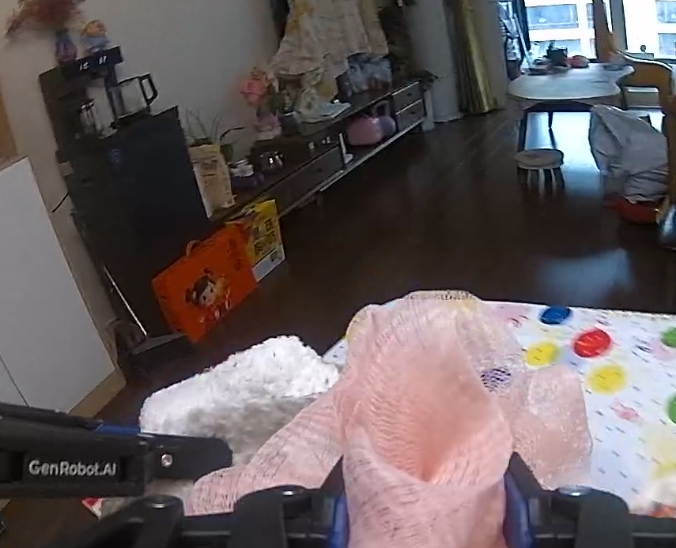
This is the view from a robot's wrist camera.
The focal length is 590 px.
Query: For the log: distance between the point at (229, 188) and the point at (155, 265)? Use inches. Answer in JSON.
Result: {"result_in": 23.3}
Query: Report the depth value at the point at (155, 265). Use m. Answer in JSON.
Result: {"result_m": 2.287}
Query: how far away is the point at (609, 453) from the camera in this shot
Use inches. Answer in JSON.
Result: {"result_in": 17.3}
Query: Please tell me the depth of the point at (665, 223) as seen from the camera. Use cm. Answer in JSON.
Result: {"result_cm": 146.9}
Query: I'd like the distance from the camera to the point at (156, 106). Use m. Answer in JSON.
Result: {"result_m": 2.632}
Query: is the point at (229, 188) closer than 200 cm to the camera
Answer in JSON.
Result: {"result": false}
